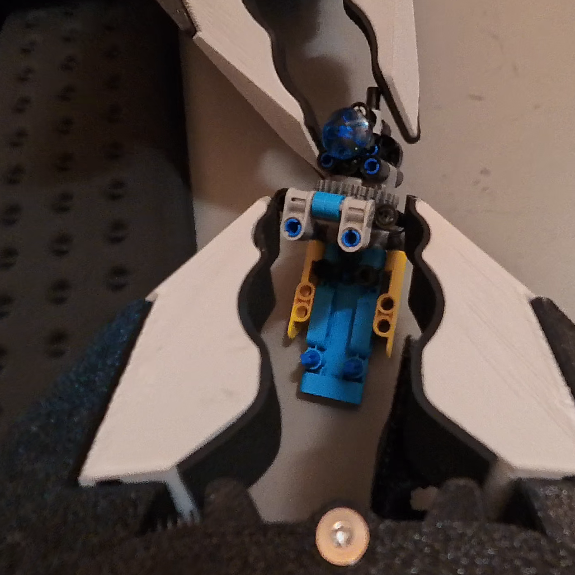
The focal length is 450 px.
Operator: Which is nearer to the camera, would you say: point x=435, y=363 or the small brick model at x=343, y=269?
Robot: Point x=435, y=363.
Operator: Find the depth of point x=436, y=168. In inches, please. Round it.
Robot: 7 inches.
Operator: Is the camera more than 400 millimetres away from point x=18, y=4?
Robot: Nope.
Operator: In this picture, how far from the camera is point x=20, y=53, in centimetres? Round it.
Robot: 25 centimetres.
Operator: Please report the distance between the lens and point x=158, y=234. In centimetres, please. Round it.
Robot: 20 centimetres.
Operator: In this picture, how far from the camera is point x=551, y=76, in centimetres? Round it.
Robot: 18 centimetres.
